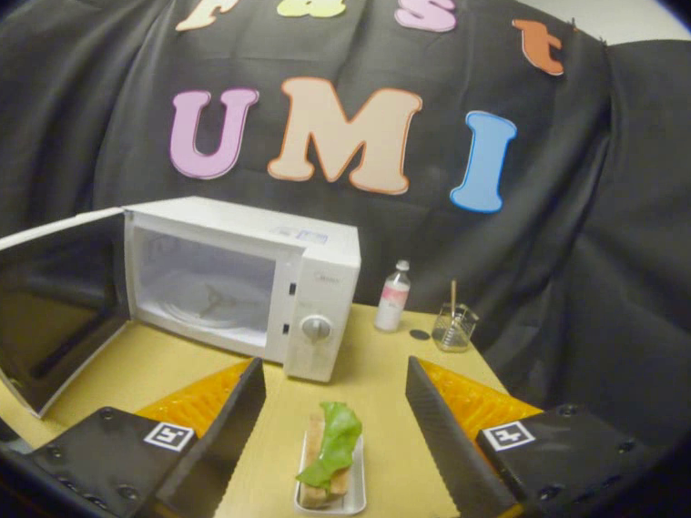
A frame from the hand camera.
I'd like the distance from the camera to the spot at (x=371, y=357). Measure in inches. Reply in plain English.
The depth of the spot at (x=371, y=357) is 22.9 inches.
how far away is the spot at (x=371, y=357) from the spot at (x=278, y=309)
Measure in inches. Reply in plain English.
Measured in 3D, the distance from the spot at (x=278, y=309) to the spot at (x=371, y=357) is 10.1 inches.
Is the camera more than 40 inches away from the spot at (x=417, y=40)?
no
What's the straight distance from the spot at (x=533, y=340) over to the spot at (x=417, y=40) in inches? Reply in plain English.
The direct distance between the spot at (x=533, y=340) and the spot at (x=417, y=40) works out to 44.3 inches.
